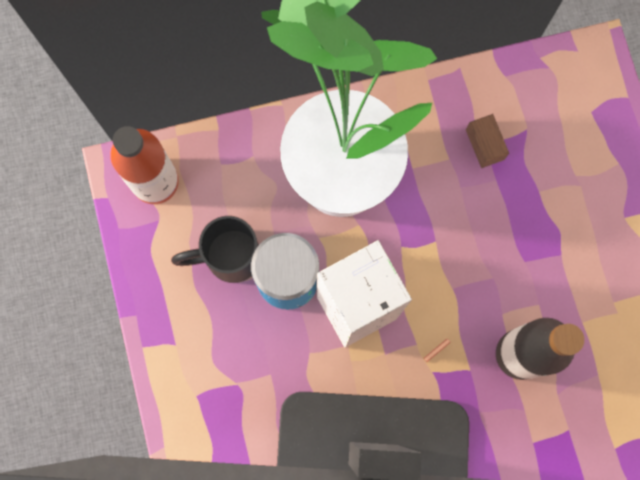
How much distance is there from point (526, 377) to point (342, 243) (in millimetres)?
267

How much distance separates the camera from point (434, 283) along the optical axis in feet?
3.952

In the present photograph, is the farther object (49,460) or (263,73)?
(49,460)

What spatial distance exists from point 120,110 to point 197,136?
278 mm

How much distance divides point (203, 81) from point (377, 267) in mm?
552

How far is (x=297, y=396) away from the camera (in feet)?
3.842

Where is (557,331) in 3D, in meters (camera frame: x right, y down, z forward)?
(0.227, 0.088, 0.964)

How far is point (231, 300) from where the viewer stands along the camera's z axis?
1200mm

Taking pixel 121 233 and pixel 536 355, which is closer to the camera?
pixel 536 355

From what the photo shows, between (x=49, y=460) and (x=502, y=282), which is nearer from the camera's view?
(x=502, y=282)

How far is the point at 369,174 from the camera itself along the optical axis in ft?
3.605

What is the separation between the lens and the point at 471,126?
3.947ft

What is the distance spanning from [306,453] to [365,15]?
58.2cm

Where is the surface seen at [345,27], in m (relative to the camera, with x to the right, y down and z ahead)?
(0.022, -0.183, 0.868)

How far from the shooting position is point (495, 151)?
3.925ft

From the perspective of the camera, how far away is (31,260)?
206.1 centimetres

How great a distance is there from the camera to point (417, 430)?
116.5cm
